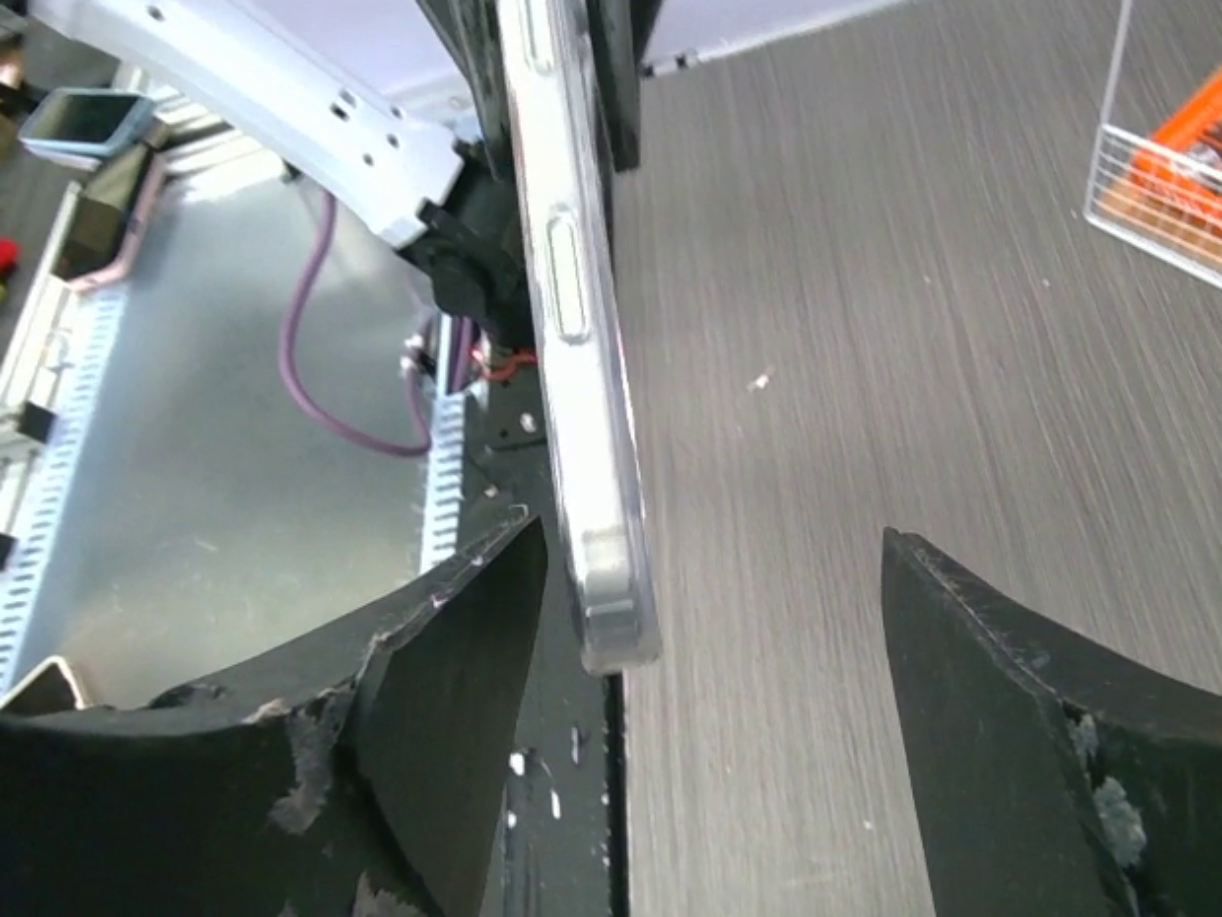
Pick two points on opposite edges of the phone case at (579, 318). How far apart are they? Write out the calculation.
True span ≈ 1.1 cm
Opposite edges: (535, 324), (616, 314)
Apparent span = √((616 - 535)² + (324 - 314)²) = 82 px
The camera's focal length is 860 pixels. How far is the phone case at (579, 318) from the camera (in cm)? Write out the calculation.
Depth = focal length · true span / apparent span = 860 · 1.1 / 82 = 11.5 cm
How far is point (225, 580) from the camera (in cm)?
60.0
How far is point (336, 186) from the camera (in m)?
0.468
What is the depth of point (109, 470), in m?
0.682
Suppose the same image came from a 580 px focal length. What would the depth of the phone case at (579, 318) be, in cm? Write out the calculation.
Depth = focal length · true span / apparent span = 580 · 1.1 / 82 = 7.8 cm
